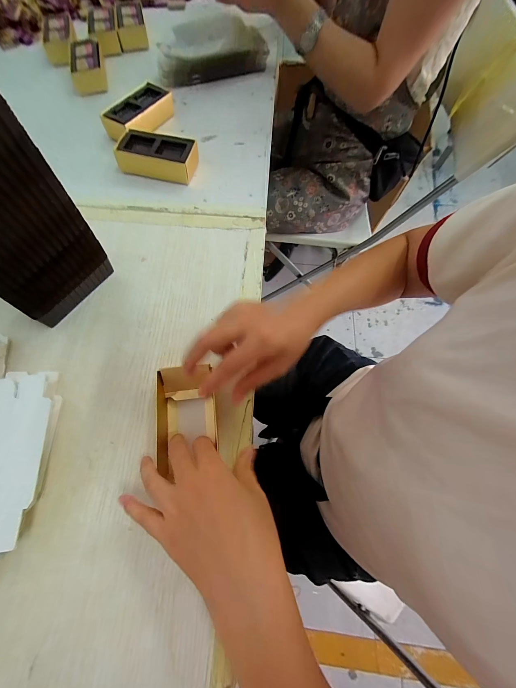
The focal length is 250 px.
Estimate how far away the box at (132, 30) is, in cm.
53.7
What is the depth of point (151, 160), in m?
0.377
